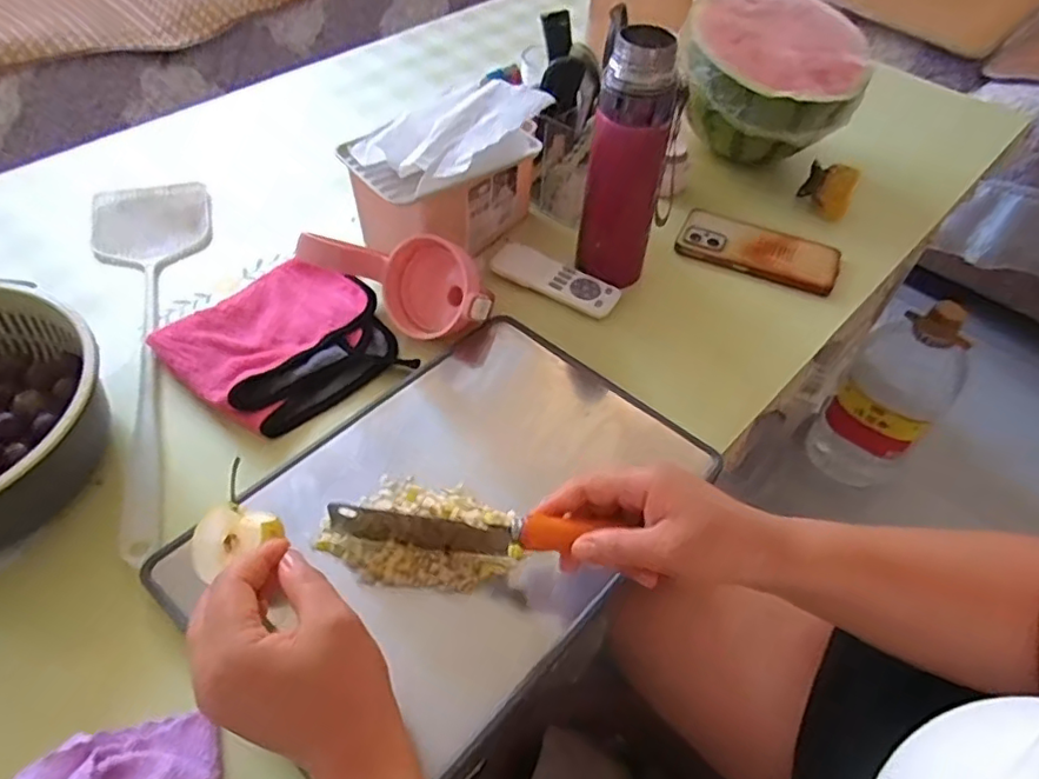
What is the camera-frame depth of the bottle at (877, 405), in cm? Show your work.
Opposite edges: (956, 302), (837, 482)
Actual size across the line of sight: about 33.5 cm
Apparent size = sqrt((956 - 837)^2 + (482 - 302)^2) = 216 px
Focal length: about 650 px
Distance = focal length * actual size / apparent size = 650 * 33.5 / 216 = 100.8 cm
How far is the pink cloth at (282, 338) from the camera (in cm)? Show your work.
Opposite edges: (188, 392), (376, 293)
Actual size across the line of sight: about 18.2 cm
Apparent size = sqrt((376 - 188)^2 + (392 - 293)^2) = 212 px
Distance = focal length * actual size / apparent size = 650 * 18.2 / 212 = 55.8 cm
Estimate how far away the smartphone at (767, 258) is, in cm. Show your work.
Opposite edges: (680, 229), (838, 275)
Actual size across the line of sight: about 17.2 cm
Apparent size = sqrt((838 - 680)^2 + (275 - 229)^2) = 165 px
Distance = focal length * actual size / apparent size = 650 * 17.2 / 165 = 67.8 cm
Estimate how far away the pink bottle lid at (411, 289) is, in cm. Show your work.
Opposite edges: (304, 233), (447, 338)
Actual size across the line of sight: about 15.4 cm
Apparent size = sqrt((447 - 304)^2 + (338 - 233)^2) = 177 px
Distance = focal length * actual size / apparent size = 650 * 15.4 / 177 = 56.6 cm
